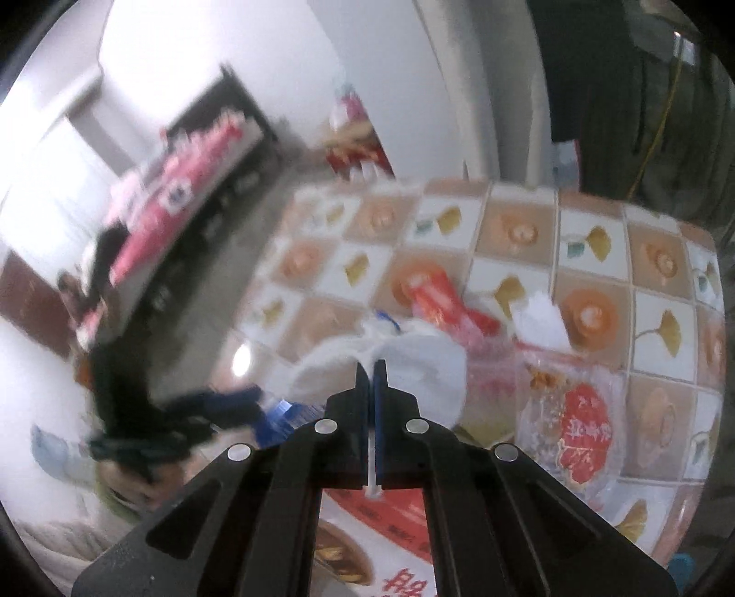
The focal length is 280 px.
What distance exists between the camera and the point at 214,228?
73.73 inches

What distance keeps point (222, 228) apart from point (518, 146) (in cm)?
199.5

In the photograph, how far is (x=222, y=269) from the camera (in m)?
1.553

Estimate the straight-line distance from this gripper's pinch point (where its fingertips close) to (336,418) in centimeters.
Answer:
4.5

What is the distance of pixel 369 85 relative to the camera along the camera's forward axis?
2.158 feet

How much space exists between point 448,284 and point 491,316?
5.5cm

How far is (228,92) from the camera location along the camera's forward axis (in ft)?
5.121

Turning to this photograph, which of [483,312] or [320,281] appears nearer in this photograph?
[483,312]

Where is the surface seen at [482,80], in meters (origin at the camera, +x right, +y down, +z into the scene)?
(0.254, -0.535, 0.473)

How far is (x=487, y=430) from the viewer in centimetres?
19.2

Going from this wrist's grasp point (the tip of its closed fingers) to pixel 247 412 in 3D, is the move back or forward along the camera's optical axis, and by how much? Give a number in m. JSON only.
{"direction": "forward", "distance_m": 0.072}

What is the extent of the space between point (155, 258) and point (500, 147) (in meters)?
1.960

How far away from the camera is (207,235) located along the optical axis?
6.044 feet

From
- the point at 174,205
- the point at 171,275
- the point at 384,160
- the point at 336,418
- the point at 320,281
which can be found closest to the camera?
the point at 336,418

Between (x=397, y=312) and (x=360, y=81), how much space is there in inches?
30.76

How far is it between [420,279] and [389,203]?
0.149 metres

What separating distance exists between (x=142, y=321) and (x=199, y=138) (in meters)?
1.695

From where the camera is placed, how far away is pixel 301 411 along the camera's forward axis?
0.219 m

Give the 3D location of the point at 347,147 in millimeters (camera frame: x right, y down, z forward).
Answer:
(-111, -626, 989)

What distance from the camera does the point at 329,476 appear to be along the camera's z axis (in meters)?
0.065

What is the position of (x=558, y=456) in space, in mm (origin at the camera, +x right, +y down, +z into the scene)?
(122, 101, 136)

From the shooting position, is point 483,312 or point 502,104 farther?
point 502,104

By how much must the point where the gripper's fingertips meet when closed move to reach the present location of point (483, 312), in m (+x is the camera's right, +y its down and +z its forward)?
(0.101, -0.029, 0.125)

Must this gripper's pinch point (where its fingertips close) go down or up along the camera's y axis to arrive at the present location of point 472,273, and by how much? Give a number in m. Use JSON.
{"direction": "up", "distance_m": 0.070}

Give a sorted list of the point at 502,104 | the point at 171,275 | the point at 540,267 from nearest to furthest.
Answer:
1. the point at 540,267
2. the point at 502,104
3. the point at 171,275

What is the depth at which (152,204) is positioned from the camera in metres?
1.503

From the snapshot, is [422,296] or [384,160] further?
[384,160]
